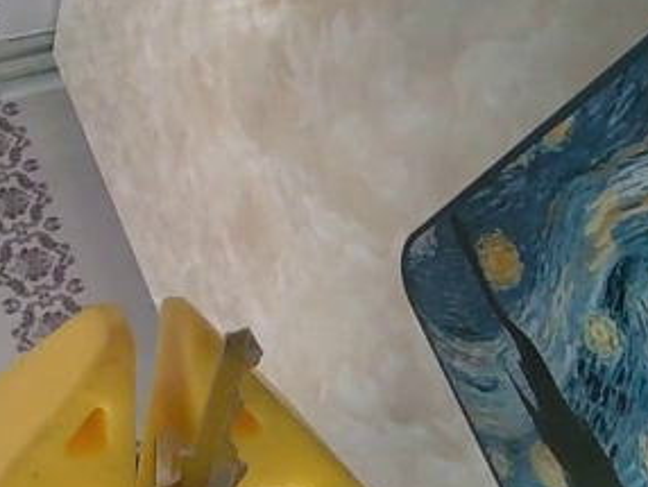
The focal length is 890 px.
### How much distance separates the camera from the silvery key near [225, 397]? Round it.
Approximately 11 cm.

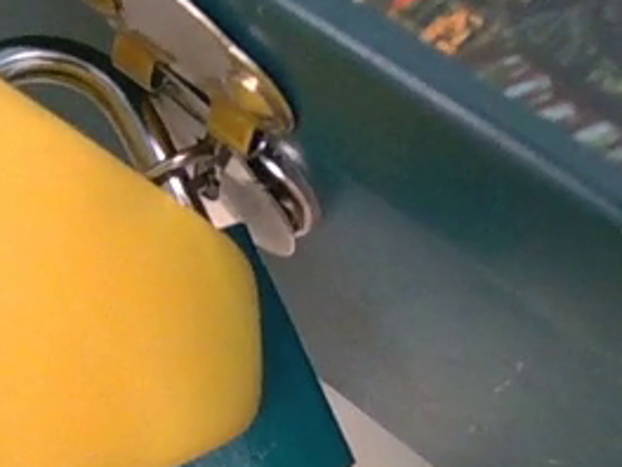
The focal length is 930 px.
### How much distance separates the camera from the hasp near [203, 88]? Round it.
Approximately 8 cm.

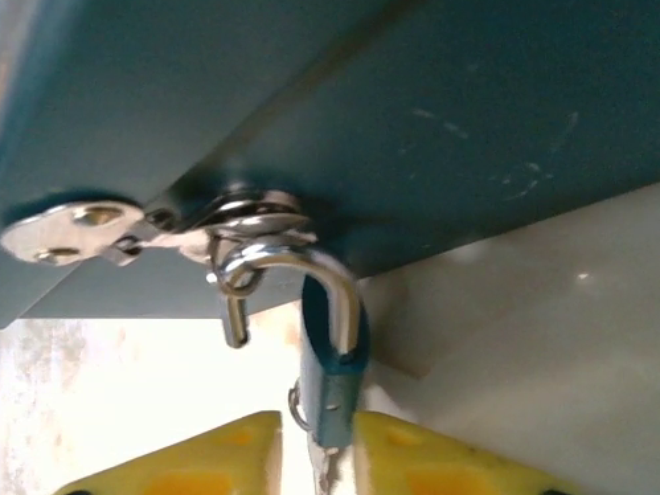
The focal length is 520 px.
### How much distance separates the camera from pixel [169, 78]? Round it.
Approximately 4 cm.

